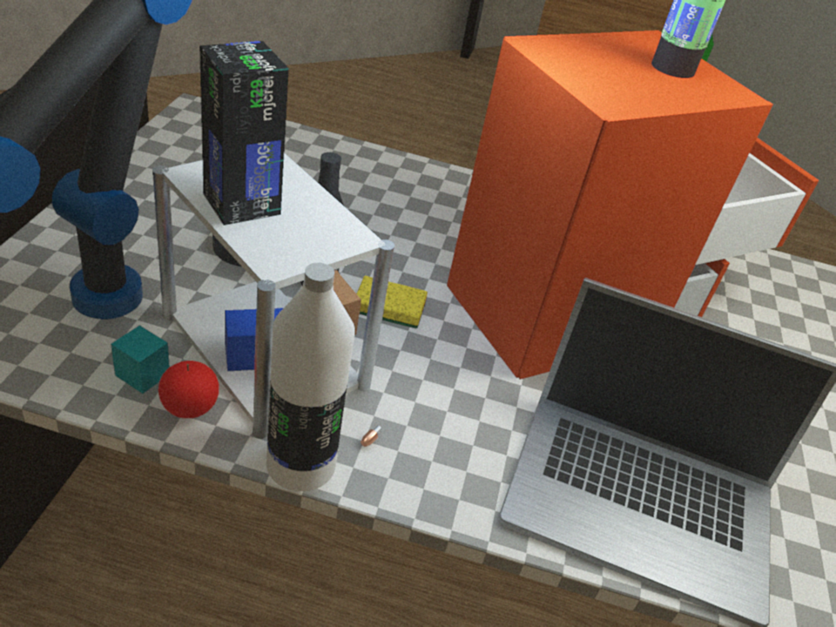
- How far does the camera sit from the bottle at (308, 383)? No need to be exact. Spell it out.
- Eighty-four centimetres.
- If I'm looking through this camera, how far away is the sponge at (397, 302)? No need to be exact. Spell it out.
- One hundred twenty-three centimetres.
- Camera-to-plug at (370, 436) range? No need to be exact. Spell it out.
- One hundred three centimetres.
